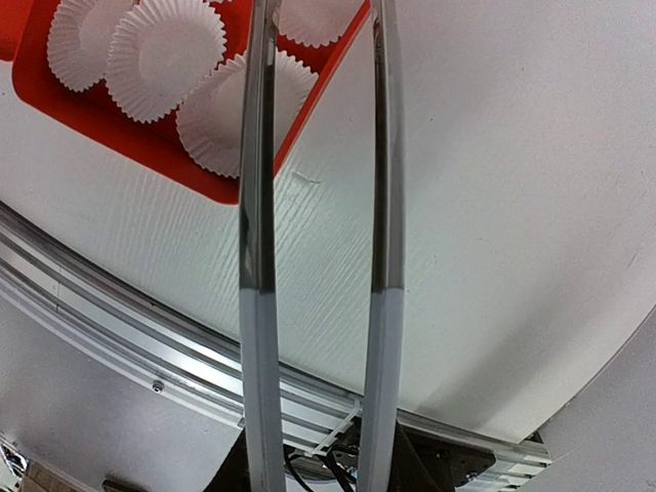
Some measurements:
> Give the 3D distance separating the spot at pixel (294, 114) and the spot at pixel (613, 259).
That's roughly 0.292 metres.
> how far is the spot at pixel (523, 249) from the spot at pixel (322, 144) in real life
I'd say 0.168 metres.
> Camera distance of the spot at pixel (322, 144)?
Looks like 0.213 metres.
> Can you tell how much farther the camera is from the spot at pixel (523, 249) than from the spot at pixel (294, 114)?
I'd say 0.057 metres.
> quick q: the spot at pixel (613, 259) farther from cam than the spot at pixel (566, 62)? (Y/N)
Y
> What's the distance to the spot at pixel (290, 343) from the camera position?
The spot at pixel (290, 343) sits about 0.281 metres away.
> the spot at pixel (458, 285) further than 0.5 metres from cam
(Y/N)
N
